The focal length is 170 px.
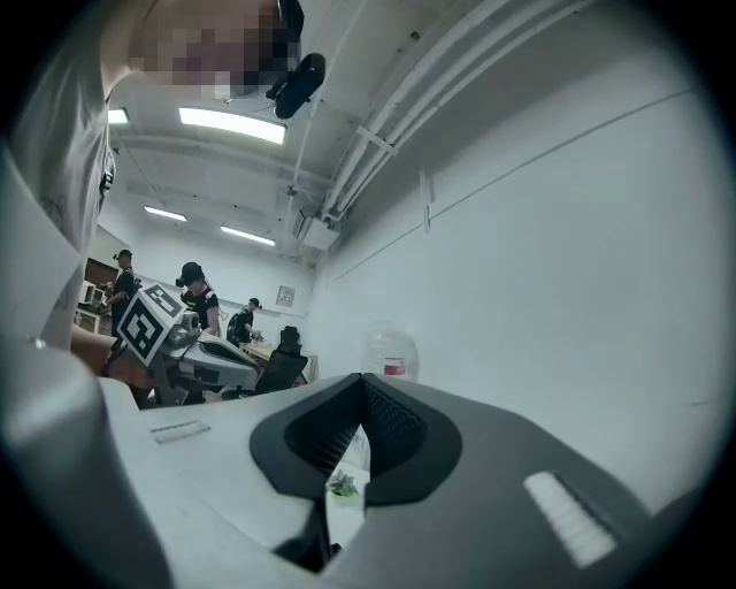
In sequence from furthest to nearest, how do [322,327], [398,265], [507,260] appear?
[322,327]
[398,265]
[507,260]

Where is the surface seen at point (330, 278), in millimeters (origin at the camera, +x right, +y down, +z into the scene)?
(-696, -238, 3244)

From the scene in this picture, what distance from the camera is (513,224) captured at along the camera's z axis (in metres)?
0.625

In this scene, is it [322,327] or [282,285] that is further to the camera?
[282,285]

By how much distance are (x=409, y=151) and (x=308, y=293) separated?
4.353m

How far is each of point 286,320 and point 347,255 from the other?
308.6 cm

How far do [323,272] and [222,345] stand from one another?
12.648 ft

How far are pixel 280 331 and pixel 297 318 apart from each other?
0.619 m

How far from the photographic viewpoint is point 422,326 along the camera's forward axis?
1.024 metres

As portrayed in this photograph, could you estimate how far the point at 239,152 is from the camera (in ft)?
5.775

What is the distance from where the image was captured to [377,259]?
1759 mm

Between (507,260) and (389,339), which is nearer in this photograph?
(507,260)

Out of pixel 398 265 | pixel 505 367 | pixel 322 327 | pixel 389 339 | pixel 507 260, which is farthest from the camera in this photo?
pixel 322 327

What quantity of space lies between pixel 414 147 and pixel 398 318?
1862 mm

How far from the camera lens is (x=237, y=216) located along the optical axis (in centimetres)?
325.2

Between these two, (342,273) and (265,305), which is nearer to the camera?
(342,273)

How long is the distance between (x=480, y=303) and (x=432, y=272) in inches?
15.05

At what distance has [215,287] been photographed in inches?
142.32

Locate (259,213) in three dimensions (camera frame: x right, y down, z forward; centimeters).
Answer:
(-230.9, -167.1, 319.3)

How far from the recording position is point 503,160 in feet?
2.232

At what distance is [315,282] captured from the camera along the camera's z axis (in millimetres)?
4534

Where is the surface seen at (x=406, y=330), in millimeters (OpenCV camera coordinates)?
(246, 247, 1063)

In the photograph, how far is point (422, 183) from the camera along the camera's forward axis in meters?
1.256
